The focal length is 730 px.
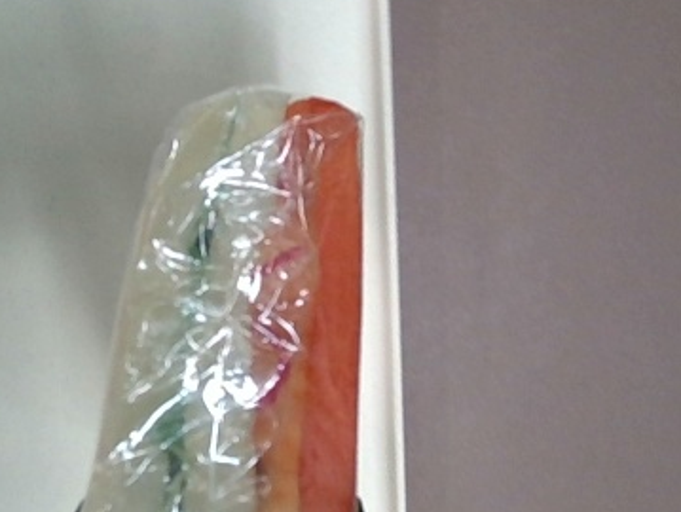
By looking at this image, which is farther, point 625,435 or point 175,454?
point 625,435

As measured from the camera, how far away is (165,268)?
0.133 metres

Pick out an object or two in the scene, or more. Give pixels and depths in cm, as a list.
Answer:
- sandwich (224, 391): 12.3 cm

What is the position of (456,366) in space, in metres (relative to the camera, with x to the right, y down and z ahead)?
(0.045, 0.044, 0.292)

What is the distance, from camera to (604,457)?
30.2cm

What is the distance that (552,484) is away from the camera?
0.302 m

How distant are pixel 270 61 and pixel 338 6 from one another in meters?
0.031

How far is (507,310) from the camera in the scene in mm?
290

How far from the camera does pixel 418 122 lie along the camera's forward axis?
0.276 meters

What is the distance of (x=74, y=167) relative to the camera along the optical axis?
0.268 metres

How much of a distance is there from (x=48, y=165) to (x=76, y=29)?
5.1 cm

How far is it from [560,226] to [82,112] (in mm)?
185

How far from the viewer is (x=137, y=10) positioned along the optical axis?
26.1 centimetres

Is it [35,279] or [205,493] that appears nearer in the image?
[205,493]

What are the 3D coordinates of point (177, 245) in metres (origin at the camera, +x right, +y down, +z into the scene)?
(-0.031, -0.002, 0.136)

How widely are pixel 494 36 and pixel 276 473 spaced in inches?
8.04

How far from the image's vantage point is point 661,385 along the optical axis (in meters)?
0.299

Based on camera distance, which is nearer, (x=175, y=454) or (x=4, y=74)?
(x=175, y=454)
